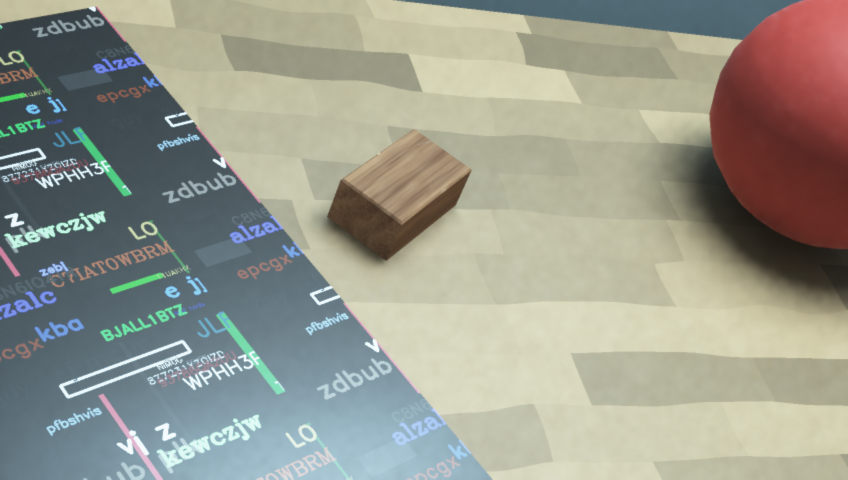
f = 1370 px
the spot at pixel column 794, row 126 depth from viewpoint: 40.0 cm
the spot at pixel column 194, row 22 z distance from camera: 42.7 cm
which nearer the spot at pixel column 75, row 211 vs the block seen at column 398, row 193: The spot at pixel column 75, row 211
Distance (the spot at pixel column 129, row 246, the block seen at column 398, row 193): 8.9 cm
